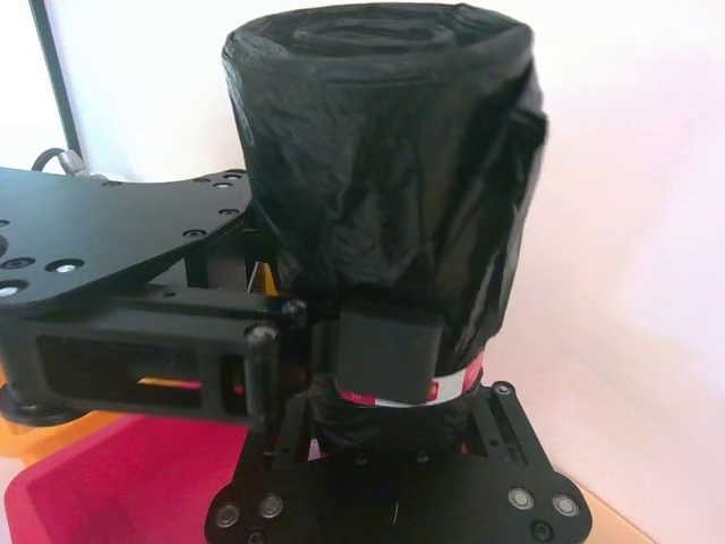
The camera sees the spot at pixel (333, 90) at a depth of 2.6 in.
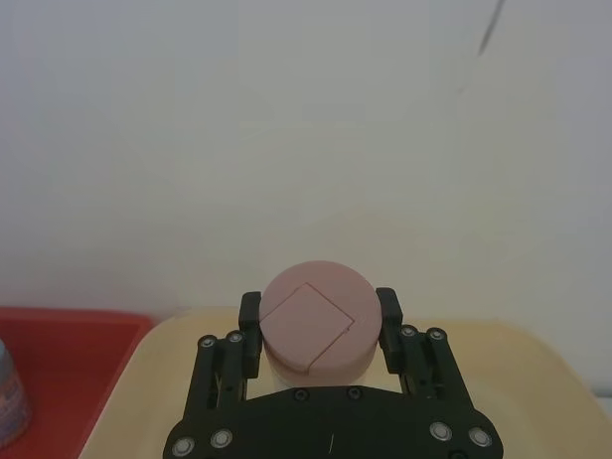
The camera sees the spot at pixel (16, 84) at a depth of 10.2 in.
